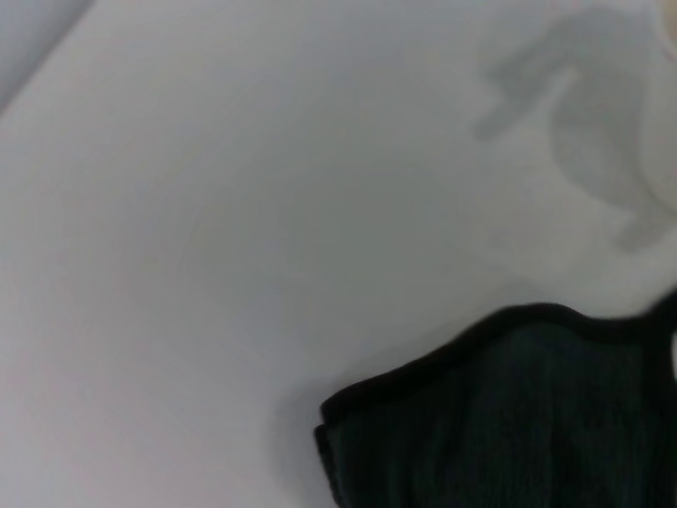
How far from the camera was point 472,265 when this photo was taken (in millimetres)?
248

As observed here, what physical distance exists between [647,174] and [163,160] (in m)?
0.207

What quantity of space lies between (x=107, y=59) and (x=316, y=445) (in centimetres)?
23.0

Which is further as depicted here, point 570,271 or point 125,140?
point 125,140

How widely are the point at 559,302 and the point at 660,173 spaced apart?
0.212ft

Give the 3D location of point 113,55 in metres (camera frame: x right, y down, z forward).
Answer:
(-0.114, -0.105, 0.339)

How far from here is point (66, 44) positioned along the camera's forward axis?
35.2 cm

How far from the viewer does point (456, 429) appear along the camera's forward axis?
0.744 ft

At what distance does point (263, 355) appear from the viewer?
253 millimetres

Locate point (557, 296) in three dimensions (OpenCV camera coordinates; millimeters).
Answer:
(82, 15, 236)

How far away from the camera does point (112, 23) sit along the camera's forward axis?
1.147ft

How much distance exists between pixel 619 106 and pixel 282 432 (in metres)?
0.184

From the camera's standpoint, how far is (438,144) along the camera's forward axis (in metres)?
0.273

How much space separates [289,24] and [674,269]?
206mm

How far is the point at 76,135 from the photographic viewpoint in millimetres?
323

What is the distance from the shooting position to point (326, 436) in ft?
0.771

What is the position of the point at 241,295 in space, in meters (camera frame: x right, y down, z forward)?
(-0.037, 0.016, 0.266)

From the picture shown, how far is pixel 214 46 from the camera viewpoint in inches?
12.82

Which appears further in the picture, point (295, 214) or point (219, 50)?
point (219, 50)

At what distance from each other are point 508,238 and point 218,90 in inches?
6.19

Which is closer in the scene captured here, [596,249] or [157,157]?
[596,249]
